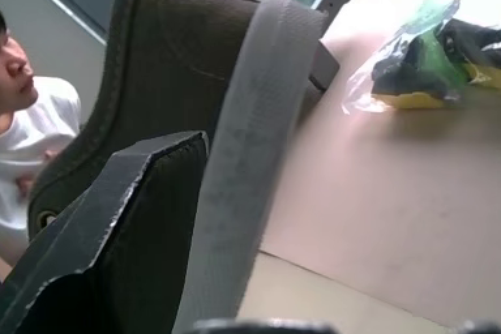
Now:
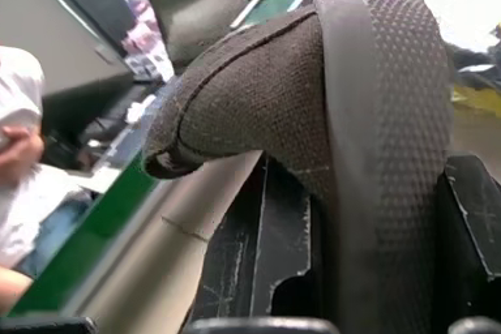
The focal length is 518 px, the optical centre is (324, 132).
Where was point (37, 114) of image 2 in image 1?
[73, 136]
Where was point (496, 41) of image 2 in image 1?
out of view
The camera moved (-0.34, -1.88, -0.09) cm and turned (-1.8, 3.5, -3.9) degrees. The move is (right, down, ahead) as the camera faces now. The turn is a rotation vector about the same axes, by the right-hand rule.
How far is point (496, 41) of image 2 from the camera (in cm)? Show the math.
In image 1: out of view, so can't triangulate
Estimated depth ≈ 36.2 cm
